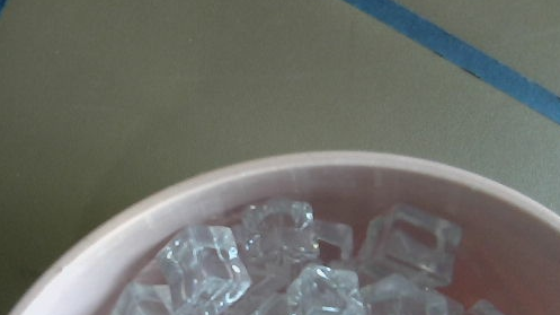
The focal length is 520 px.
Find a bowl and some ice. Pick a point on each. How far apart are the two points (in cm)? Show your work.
Bowl: pixel (515, 257), depth ≈ 15.1 cm
Ice: pixel (203, 267), depth ≈ 16.9 cm
Offset across the image ≈ 9.1 cm
Depth offset = 16.9 - 15.1 = 1.8 cm
Straight-line distance = √(offset across the image² + depth offset²) = √(9.1² + 1.8²) = 9.3 cm
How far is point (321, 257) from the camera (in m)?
0.173
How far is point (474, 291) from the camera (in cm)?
17.4
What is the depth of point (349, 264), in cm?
17.1
